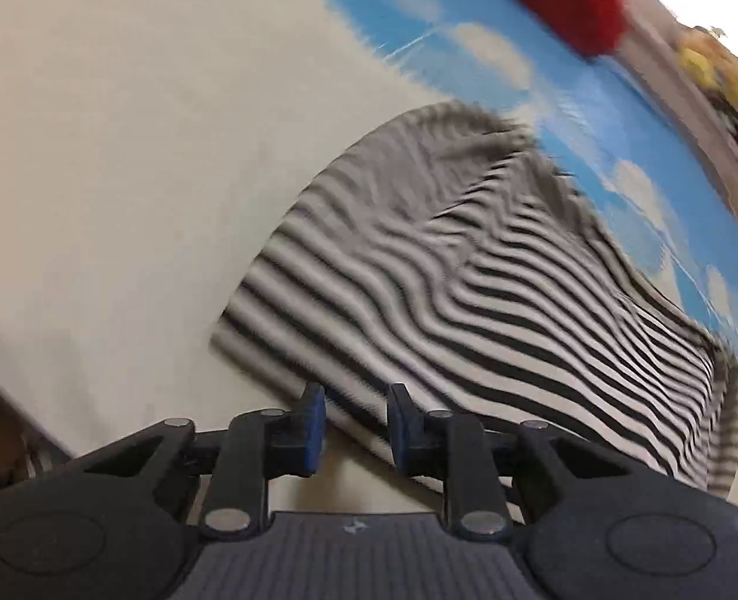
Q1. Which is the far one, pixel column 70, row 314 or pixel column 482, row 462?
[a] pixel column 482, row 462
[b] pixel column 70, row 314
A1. b

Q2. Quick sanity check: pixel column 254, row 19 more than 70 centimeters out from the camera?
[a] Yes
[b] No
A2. b

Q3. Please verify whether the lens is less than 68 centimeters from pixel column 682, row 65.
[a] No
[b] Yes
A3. a

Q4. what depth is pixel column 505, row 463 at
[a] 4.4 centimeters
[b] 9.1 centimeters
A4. b

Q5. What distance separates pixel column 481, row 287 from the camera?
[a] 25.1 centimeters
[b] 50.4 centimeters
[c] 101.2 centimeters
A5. a

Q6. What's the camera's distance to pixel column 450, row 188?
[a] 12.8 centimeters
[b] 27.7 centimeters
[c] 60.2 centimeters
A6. b

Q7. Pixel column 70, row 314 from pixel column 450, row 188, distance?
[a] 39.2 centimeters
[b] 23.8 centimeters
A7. b

